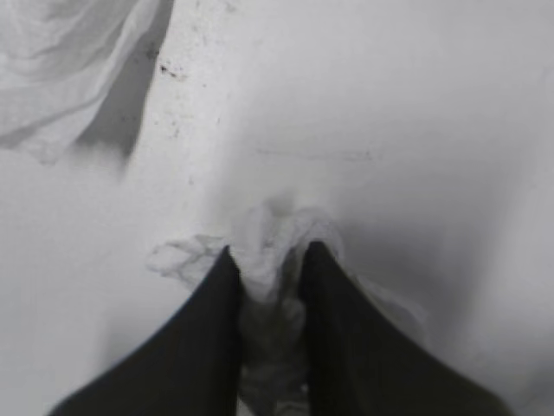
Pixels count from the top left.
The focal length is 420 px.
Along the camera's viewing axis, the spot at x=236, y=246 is 4.3 inches out.
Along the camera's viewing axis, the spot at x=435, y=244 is 5.1 inches out.
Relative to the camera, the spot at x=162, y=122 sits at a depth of 4.9 inches.
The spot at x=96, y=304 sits 5.2 inches from the camera.
